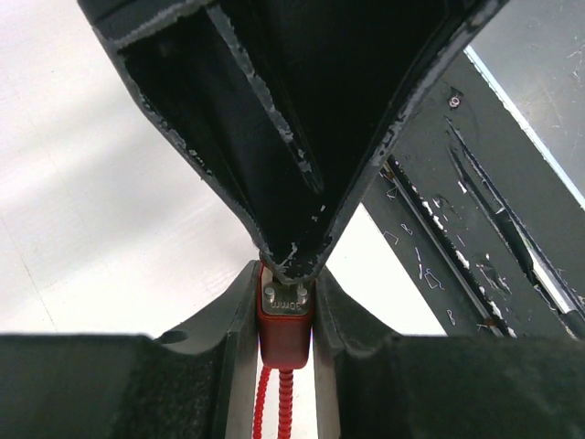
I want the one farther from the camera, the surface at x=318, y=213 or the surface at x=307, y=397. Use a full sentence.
Given the surface at x=318, y=213 and the surface at x=307, y=397, the farther one from the lens is the surface at x=307, y=397.
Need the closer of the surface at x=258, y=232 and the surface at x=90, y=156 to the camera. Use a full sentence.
Comparing the surface at x=258, y=232 and the surface at x=90, y=156, the smaller distance from the camera belongs to the surface at x=258, y=232.
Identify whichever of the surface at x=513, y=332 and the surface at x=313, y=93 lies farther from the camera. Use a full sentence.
Depth comparison of the surface at x=513, y=332 and the surface at x=313, y=93: the farther is the surface at x=513, y=332.
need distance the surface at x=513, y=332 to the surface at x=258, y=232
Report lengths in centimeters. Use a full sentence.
From the surface at x=513, y=332 to the surface at x=258, y=232 it is 26.3 centimetres.
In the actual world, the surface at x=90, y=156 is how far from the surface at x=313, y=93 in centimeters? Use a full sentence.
The surface at x=90, y=156 and the surface at x=313, y=93 sit about 25.7 centimetres from each other.
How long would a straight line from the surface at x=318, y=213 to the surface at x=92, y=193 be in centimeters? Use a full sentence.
distance from the surface at x=318, y=213 to the surface at x=92, y=193 is roughly 23.8 centimetres
